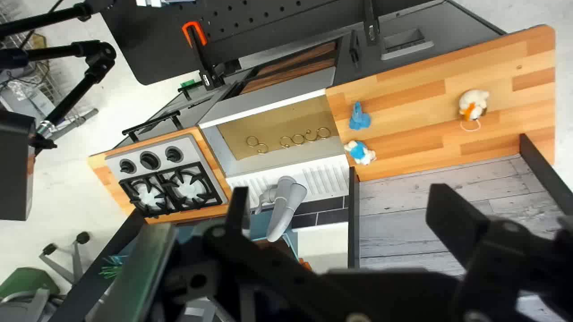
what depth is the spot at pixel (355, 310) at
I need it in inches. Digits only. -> 2.9
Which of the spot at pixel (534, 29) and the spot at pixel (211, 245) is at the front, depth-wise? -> spot at pixel (211, 245)
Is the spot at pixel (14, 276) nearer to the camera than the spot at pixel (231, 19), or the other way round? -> spot at pixel (231, 19)
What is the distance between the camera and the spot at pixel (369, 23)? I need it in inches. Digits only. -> 25.9
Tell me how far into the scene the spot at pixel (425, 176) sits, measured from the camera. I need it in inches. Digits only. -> 29.3
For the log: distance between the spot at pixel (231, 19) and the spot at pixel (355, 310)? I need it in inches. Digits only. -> 28.7
